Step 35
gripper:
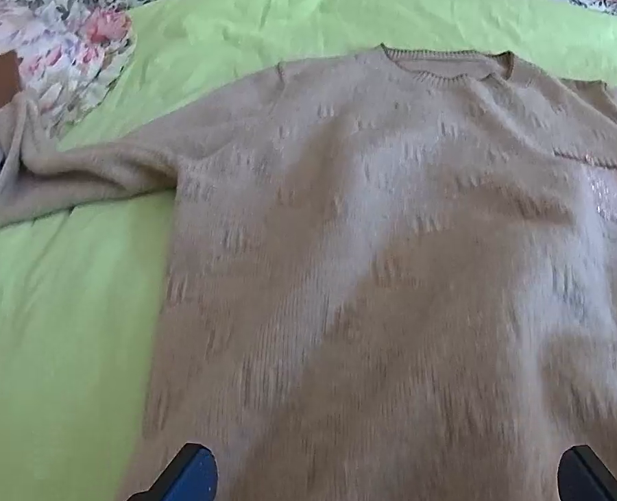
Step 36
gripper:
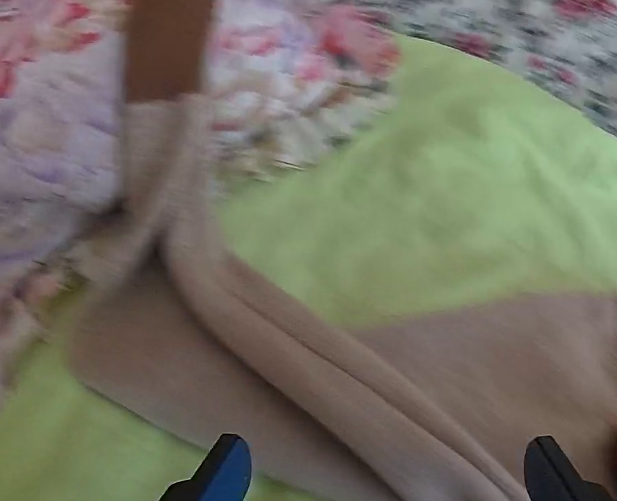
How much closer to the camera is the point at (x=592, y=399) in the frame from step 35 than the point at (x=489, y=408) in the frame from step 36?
0.036 m
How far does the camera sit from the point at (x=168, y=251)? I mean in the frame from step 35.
0.252 m
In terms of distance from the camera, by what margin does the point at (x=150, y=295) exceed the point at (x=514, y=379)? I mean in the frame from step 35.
0.103 m
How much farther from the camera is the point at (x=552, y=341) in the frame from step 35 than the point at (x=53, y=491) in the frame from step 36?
0.029 m
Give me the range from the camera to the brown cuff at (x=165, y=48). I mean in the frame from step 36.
0.214 m
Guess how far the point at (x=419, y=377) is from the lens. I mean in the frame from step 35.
0.148 m
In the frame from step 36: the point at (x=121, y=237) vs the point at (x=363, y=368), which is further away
the point at (x=121, y=237)
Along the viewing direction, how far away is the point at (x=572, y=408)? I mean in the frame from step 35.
0.134 m
